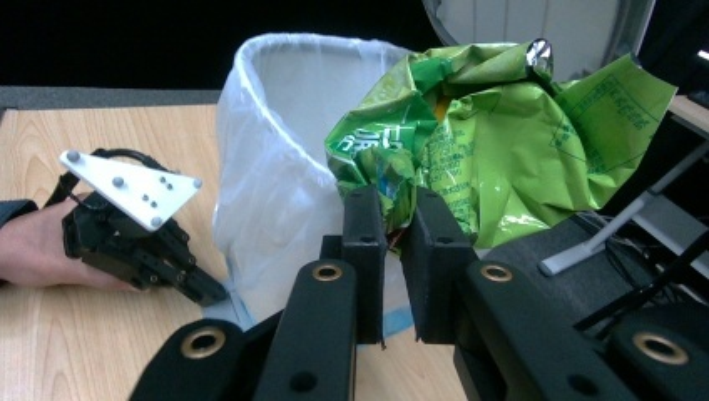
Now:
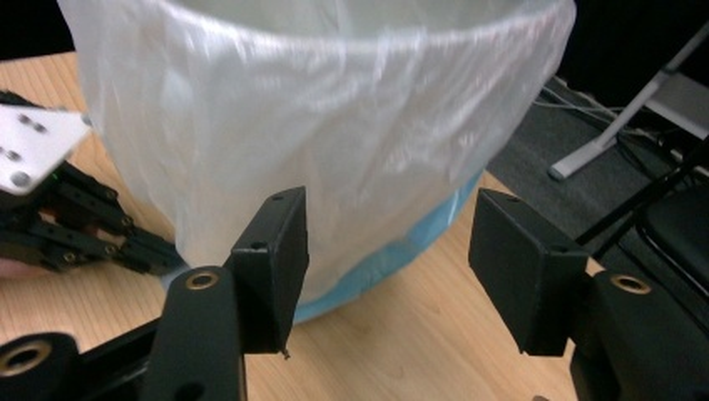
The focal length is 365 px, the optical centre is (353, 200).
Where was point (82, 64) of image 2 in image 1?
[231, 163]
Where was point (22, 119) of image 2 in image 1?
[161, 179]
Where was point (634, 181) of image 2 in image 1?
[619, 288]
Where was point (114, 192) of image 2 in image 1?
[187, 236]
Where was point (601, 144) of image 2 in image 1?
[590, 248]
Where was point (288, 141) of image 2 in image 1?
hidden
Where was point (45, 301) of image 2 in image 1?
[109, 311]
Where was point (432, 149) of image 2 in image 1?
hidden
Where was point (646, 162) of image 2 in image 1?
[631, 272]
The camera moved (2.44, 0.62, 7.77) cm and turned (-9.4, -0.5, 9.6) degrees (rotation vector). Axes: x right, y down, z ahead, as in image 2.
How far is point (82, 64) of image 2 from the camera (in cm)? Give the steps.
In image 1: (231, 163)
Lens distortion: small
Corrected for the turn = (231, 163) rotated by (9.4, 0.5, -9.6) degrees = (222, 123)
Shift in x = 222 - 82 = 140 px
Pixels from centre = 222 - 353 = -131 px
Depth = (focal length * move right - pixels from centre * move ahead) / shift = (365 * 2.44 - (-131) * 7.77) / 140 = (890.6 - (-1017.87)) / 140 = 1908.47 / 140 = 13.6 cm
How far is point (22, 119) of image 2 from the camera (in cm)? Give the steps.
In image 1: (161, 179)
Lens distortion: small
Corrected for the turn = (161, 179) rotated by (9.4, 0.5, -9.6) degrees = (156, 151)
Shift in x = 156 - 22 = 134 px
Pixels from centre = 156 - 353 = -197 px
Depth = (focal length * move right - pixels from centre * move ahead) / shift = (365 * 2.44 - (-197) * 7.77) / 134 = (890.6 - (-1530.69)) / 134 = 2421.29 / 134 = 18.1 cm
